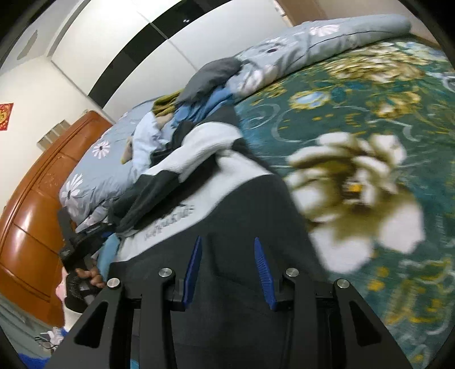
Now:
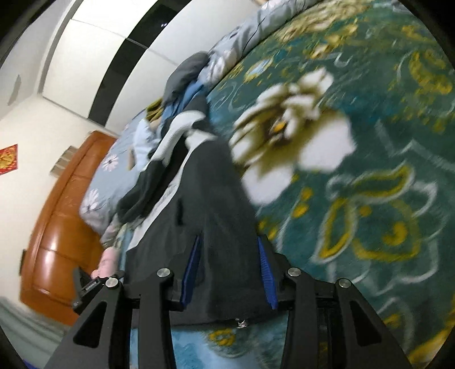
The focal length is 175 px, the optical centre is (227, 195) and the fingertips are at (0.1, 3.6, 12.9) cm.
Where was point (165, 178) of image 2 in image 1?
[178, 194]
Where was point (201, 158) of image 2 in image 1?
[257, 196]
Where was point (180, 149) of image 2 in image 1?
[206, 166]
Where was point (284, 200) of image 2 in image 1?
[361, 273]
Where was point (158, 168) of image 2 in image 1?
[171, 180]
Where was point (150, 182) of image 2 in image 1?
[156, 193]
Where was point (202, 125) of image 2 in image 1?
[243, 147]
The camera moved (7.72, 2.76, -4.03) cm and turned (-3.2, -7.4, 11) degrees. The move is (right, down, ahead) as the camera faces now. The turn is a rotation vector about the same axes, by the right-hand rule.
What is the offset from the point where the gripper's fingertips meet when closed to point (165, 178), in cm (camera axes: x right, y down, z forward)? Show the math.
Match in image 1: (178, 194)
Lens distortion: small
Without the rotation = (178, 194) rotated by (3.2, 7.4, -11) degrees = (201, 191)
Shift in x = 201 - 165 = 36 px
Pixels from centre = 201 - 227 = -26 px
Depth = (focal length × move right - pixels from centre × move ahead) / shift = (175 × 7.72 - (-26) × (-4.03)) / 36 = (1351 - 104.78) / 36 = 1246.22 / 36 = 34.6 cm
Right of the camera ≈ -12.8 cm
Down from the camera ≈ -3.6 cm
From the fingertips = (right, down, depth) - fingertips = (-12.8, -3.6, 34.6) - (0.1, 3.6, 12.9) = (-12.9, -7.2, 21.7) cm
If I closed now, would that point be between the fingertips? no
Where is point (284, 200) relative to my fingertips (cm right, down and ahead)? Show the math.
Match in image 1: (361, 273)
Lens distortion: too large to triangulate
Depth ≈ 11.7 cm
Right of the camera ≈ 4.0 cm
Down from the camera ≈ 0.4 cm
From the fingertips = (right, down, depth) - fingertips = (4.0, 0.4, 11.7) - (0.1, 3.6, 12.9) = (3.9, -3.2, -1.2) cm
If I closed now, would that point be between the fingertips? no
